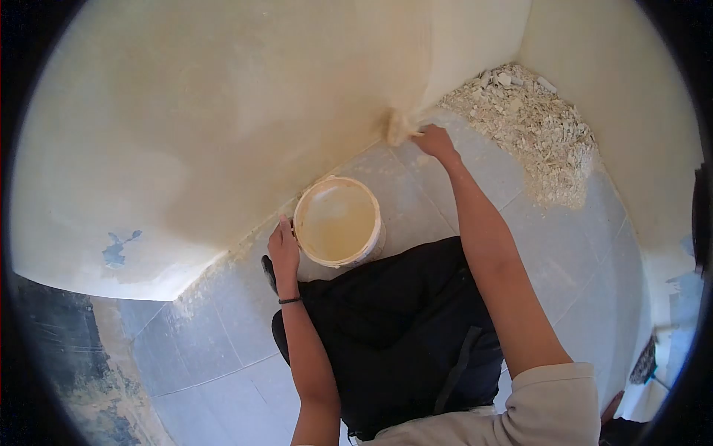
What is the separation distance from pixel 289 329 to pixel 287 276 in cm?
10.1

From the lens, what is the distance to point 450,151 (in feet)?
1.352

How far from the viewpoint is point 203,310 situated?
0.663 metres

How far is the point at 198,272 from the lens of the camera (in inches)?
27.21

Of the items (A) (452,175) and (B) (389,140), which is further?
(B) (389,140)

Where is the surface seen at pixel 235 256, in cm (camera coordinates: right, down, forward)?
(-43.1, 12.1, 69.2)

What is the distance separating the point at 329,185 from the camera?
19.33 inches

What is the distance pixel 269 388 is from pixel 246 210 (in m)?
0.597

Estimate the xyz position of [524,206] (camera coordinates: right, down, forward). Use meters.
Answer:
(0.486, -0.045, 0.553)

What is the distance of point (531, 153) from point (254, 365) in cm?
112.1

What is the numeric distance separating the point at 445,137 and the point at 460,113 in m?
0.310

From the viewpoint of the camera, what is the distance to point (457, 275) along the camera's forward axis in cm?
37.3

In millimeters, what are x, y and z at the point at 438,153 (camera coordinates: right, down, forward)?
(148, -131, 411)

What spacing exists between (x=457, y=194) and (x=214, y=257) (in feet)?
2.589

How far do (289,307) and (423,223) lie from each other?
0.401 meters

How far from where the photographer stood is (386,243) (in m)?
0.608

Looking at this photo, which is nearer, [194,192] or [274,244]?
[274,244]

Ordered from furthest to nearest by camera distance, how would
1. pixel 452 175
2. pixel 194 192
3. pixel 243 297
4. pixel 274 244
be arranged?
pixel 243 297 > pixel 194 192 > pixel 274 244 > pixel 452 175

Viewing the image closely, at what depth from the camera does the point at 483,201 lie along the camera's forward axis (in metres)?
0.344

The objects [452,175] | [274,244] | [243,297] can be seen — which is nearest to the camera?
[452,175]

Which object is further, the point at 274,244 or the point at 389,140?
the point at 389,140

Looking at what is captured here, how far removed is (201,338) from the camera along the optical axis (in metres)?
0.640

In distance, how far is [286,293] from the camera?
0.390 metres
